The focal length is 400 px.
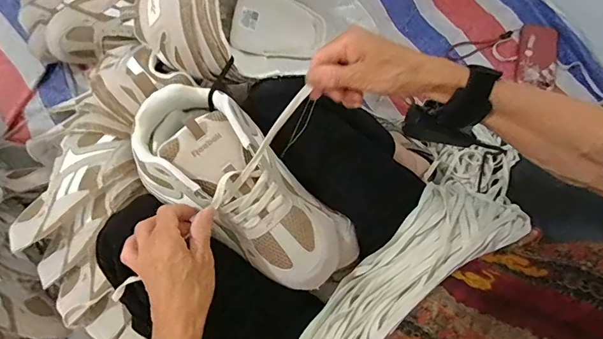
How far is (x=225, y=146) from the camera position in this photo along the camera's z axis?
406 mm

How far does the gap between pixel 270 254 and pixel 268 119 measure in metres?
0.15

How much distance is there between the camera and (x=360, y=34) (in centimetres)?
36.6

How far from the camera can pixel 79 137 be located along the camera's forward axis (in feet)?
1.69

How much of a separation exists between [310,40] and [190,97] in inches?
8.21

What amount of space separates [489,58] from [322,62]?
59.9 centimetres

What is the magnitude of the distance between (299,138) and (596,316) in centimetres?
31.2

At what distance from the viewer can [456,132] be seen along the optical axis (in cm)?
40.7

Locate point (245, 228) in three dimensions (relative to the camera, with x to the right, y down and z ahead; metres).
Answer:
(-0.057, 0.060, 0.413)

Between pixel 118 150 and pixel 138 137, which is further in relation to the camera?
pixel 118 150

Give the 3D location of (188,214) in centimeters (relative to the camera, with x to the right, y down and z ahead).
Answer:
(-11.3, 4.5, 40.6)

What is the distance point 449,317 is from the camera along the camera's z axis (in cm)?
34.1

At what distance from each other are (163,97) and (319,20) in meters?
0.25

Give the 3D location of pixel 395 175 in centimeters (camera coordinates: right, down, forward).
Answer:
(11.2, 0.7, 48.1)

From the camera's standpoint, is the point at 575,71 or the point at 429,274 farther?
the point at 575,71

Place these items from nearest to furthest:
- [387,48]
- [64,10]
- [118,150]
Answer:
[387,48]
[118,150]
[64,10]

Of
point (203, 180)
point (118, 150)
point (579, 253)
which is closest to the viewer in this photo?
point (579, 253)

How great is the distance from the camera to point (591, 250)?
0.27 metres

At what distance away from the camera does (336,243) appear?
44.1 centimetres

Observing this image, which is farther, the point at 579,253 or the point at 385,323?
the point at 385,323

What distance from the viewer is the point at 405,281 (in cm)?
40.3

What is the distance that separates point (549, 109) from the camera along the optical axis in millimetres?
344

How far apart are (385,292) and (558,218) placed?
0.44 meters
